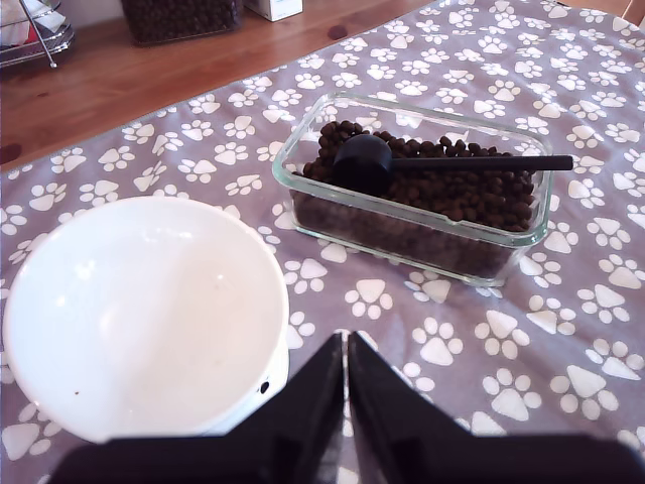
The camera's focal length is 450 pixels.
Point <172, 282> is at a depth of 0.248 m.
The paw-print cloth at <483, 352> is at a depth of 0.289 m.
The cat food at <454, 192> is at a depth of 0.336 m.
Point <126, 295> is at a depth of 0.239 m.
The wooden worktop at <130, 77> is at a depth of 0.512 m.
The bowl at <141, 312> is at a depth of 0.239 m.
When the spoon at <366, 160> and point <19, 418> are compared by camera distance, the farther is the spoon at <366, 160>.
